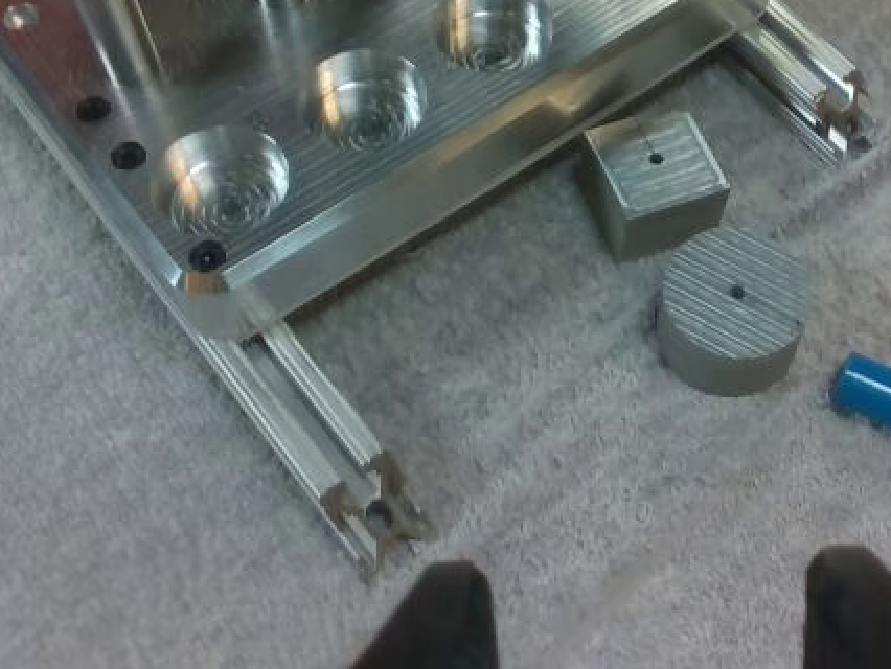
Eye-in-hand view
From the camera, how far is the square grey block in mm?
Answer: Approximately 418 mm.
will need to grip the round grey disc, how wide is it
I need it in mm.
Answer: Approximately 46 mm.
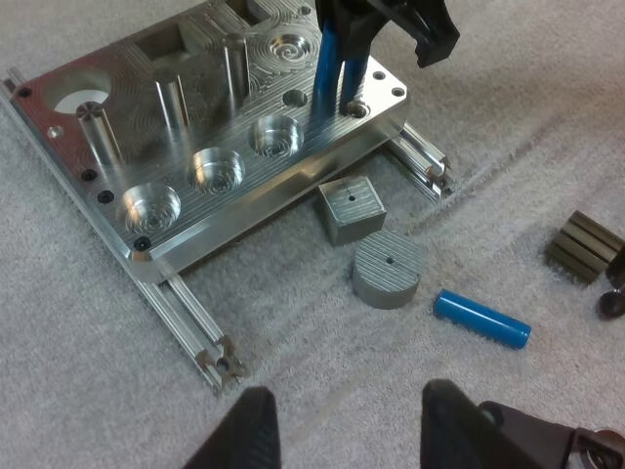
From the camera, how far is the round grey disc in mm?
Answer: Approximately 395 mm.
